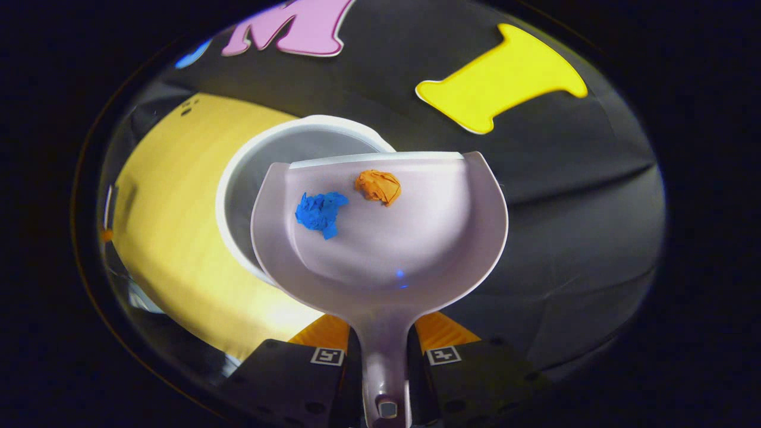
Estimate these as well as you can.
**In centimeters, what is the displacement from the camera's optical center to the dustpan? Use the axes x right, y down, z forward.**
(0.4, 2.8, 15.0)

